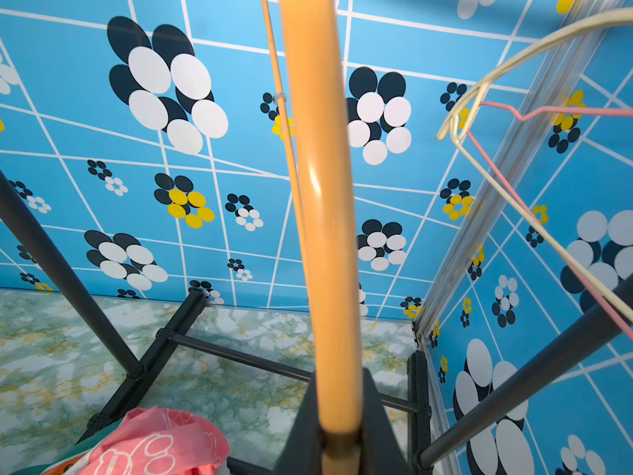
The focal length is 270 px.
what depth is pixel column 577, row 332 at
Reply in plain English.
Pixel column 577, row 332 has a depth from the camera of 21 cm.
Next, the distance between pixel column 484, row 280 and pixel column 172, row 119. Reply in plain English.
A string stretched from pixel column 484, row 280 to pixel column 172, row 119 would measure 61 cm.
If I'm looking through this camera, how far away is pixel column 426, row 324? Reply in plain English.
Looking through the camera, pixel column 426, row 324 is about 68 cm away.
Depth order question: does pixel column 109, row 437 come after pixel column 484, row 280 going away from the camera?
no
What's nearer the camera in this picture, pixel column 231, row 375 or pixel column 515, row 267? Reply in plain English.
In this photo, of pixel column 231, row 375 and pixel column 515, row 267, the one closer to the camera is pixel column 515, row 267.
How far does the camera sit from pixel column 172, row 119? Reply in plain English.
Along the camera's viewing axis, pixel column 172, row 119 is 43 cm out.
Any idea how far pixel column 426, row 324 is from pixel column 515, row 267? Reply in plain English.
As the crow flies, pixel column 426, row 324 to pixel column 515, row 267 is 31 cm.
So how far is pixel column 231, row 375 from pixel column 577, row 332? Reply in plain English.
Taking depth into account, pixel column 231, row 375 and pixel column 577, row 332 are 57 cm apart.
